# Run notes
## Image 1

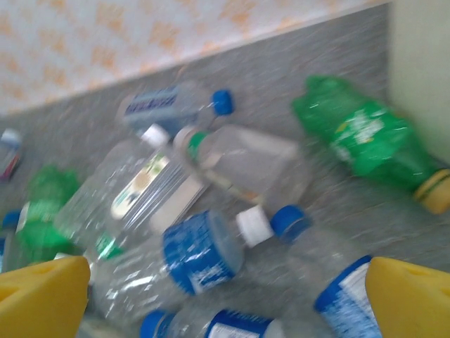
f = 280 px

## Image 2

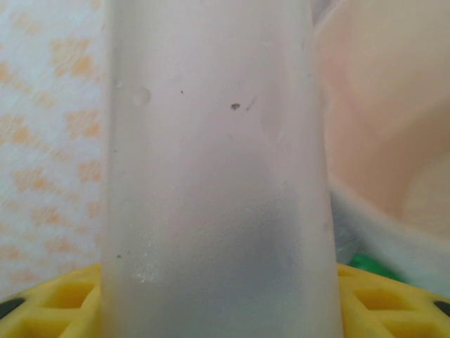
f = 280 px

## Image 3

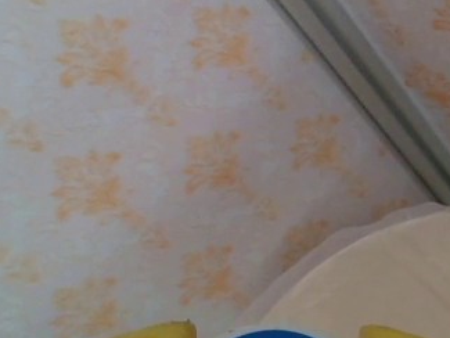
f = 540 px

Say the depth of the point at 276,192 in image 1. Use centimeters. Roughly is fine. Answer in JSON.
{"estimate_cm": 24}
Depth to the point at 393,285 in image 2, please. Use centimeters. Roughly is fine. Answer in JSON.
{"estimate_cm": 7}
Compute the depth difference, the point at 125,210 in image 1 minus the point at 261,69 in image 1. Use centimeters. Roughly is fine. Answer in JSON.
{"estimate_cm": -13}
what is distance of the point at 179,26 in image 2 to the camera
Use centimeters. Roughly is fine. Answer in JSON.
{"estimate_cm": 6}
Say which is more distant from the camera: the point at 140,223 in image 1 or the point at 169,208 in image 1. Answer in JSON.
{"estimate": "point at 169,208 in image 1"}
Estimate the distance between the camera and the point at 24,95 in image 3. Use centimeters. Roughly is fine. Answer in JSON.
{"estimate_cm": 36}
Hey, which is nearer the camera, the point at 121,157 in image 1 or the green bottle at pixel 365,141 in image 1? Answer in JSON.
{"estimate": "green bottle at pixel 365,141 in image 1"}
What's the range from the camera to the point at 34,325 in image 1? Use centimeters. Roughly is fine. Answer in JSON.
{"estimate_cm": 7}
